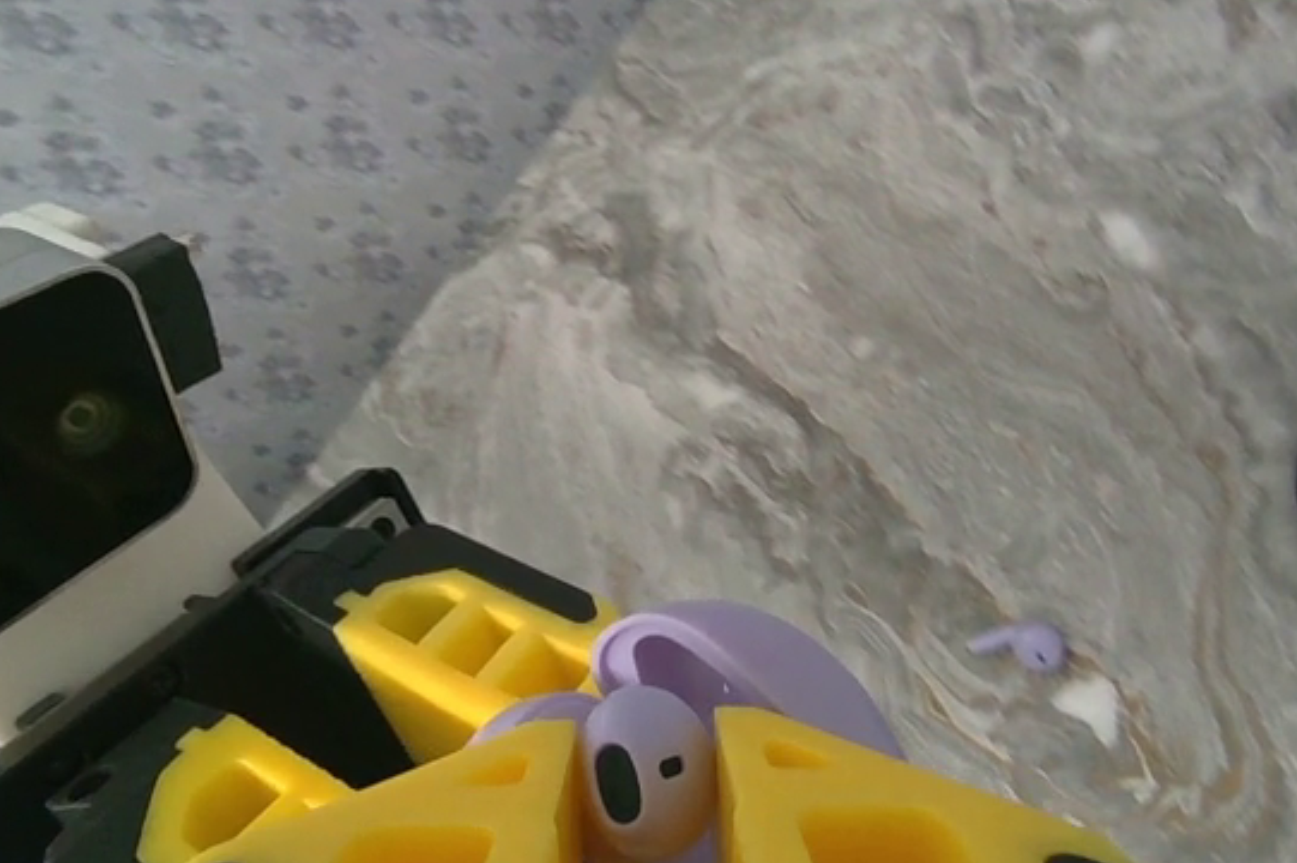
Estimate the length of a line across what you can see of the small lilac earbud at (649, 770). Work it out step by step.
Actual size ≈ 1.5 cm
Opposite edges: (640, 687), (660, 859)
Size in pixels = √((660 - 640)² + (859 - 687)²) = 173 px
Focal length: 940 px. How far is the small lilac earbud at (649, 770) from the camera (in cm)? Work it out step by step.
Distance = focal length × actual size / size in pixels = 940 × 1.5 / 173 = 8.2 cm
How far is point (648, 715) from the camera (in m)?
0.085
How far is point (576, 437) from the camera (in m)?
0.517
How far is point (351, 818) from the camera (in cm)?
7.1
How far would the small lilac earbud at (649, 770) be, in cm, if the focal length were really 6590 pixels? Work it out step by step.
Distance = focal length × actual size / size in pixels = 6590 × 1.5 / 173 = 57.1 cm
